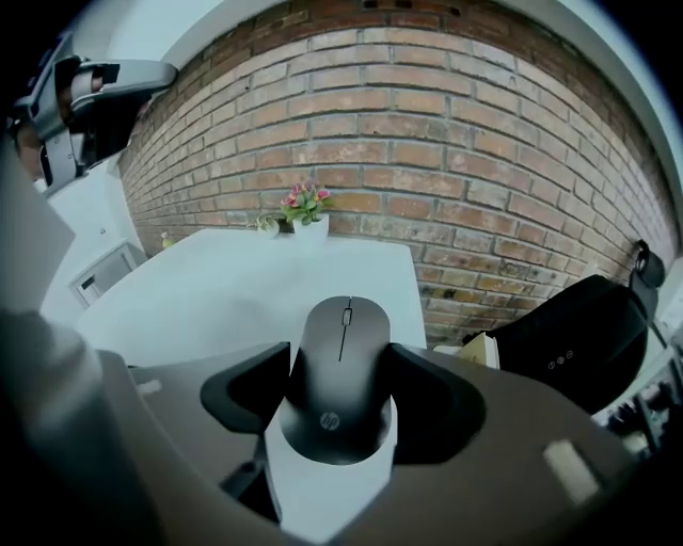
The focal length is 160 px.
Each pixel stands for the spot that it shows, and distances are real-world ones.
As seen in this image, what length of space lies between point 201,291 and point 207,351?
0.149 m

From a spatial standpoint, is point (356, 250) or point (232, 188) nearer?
point (356, 250)

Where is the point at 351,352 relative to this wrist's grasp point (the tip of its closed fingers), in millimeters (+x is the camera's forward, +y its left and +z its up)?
(-22, -13, 6)

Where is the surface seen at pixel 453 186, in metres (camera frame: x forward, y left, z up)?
(0.300, -0.251, 0.188)

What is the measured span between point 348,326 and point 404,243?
36.3 centimetres

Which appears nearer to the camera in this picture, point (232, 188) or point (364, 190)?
point (364, 190)

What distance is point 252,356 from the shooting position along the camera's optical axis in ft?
0.200

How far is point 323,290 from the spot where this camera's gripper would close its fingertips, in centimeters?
15.9

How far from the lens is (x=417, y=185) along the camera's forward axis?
12.73 inches

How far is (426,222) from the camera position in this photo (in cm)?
36.2

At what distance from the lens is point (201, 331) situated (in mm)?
182

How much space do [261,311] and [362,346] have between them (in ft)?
0.614

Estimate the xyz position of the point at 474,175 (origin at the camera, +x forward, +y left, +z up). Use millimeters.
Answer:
(271, -296, 210)

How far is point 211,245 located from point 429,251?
25.14 inches

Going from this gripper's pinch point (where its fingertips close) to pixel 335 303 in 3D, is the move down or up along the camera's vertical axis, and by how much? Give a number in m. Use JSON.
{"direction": "up", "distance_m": 0.030}

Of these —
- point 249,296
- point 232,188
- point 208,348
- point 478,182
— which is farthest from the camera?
point 232,188

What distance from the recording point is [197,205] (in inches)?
20.57

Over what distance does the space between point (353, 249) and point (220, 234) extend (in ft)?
1.610

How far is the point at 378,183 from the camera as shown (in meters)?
0.346

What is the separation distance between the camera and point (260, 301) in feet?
0.784

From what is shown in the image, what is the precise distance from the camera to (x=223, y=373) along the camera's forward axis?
1.75 inches

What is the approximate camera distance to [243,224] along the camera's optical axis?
510 mm

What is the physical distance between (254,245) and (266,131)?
31.5cm

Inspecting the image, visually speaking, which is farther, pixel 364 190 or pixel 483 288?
pixel 483 288

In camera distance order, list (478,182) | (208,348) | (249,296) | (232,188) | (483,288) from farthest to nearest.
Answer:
(232,188) → (483,288) → (478,182) → (249,296) → (208,348)

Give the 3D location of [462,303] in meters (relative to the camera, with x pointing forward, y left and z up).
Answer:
(0.448, -0.393, -0.112)

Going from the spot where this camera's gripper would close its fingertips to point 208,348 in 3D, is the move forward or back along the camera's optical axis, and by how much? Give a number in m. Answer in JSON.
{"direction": "forward", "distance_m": 0.056}
